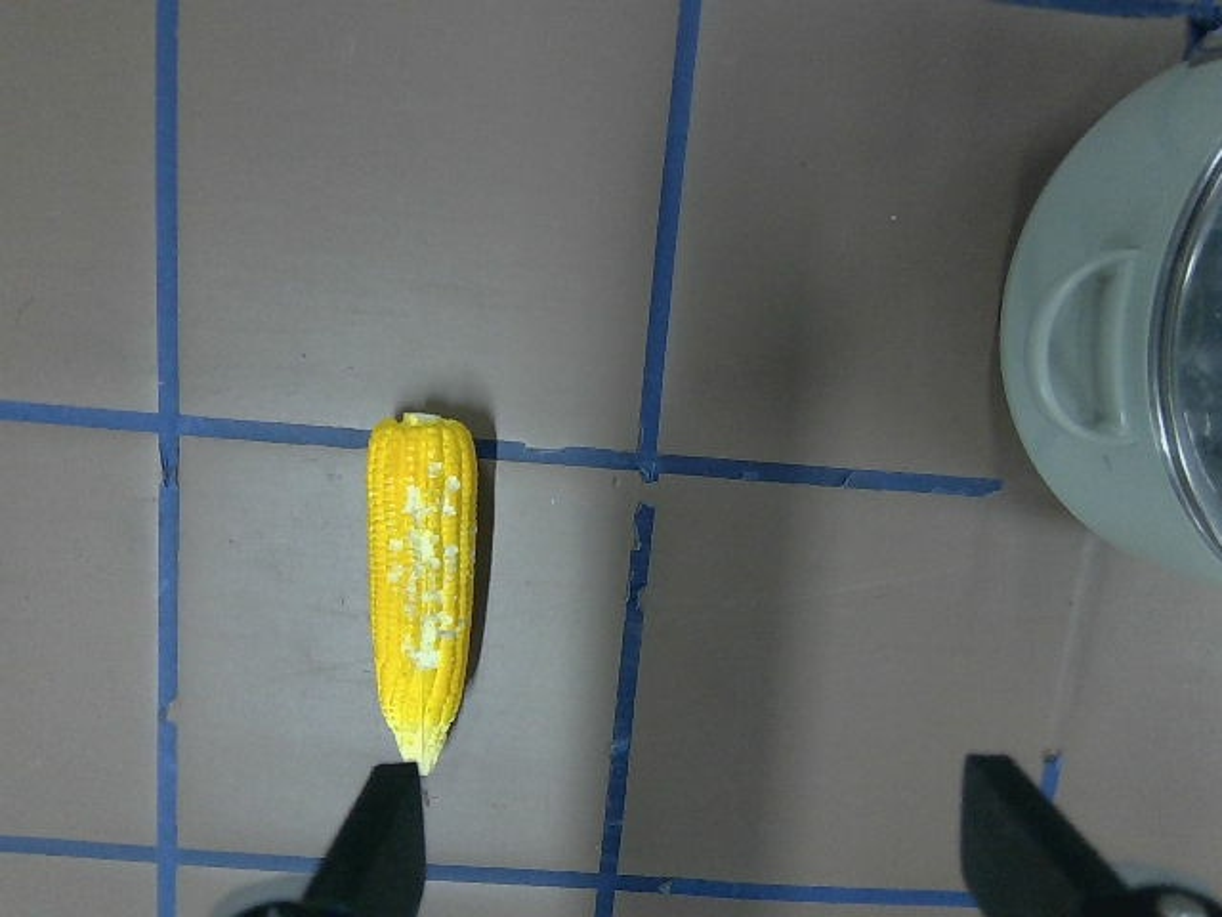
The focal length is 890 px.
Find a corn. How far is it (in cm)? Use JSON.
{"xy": [422, 453], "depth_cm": 39.8}
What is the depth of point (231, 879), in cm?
48.3
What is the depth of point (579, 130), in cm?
41.9
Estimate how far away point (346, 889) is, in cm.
11.1
